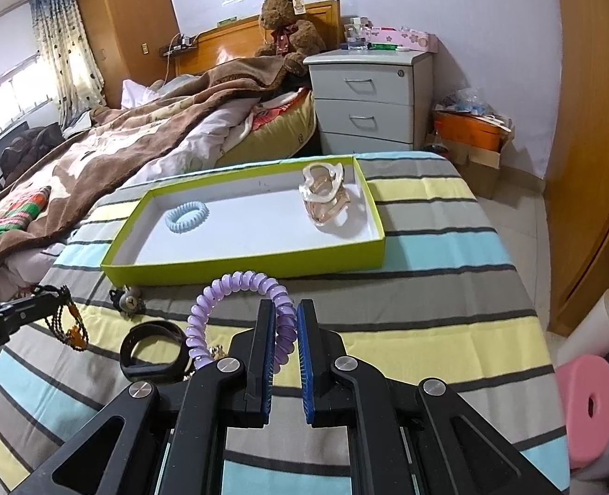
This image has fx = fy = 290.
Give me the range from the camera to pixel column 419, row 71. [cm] 79.3
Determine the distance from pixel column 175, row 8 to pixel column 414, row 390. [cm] 261.9
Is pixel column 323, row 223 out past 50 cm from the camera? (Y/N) N
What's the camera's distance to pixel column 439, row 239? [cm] 25.3
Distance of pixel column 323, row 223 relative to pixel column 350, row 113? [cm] 83.0
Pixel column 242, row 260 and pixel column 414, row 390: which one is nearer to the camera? pixel column 414, row 390
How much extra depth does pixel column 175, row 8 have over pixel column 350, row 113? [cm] 54.7
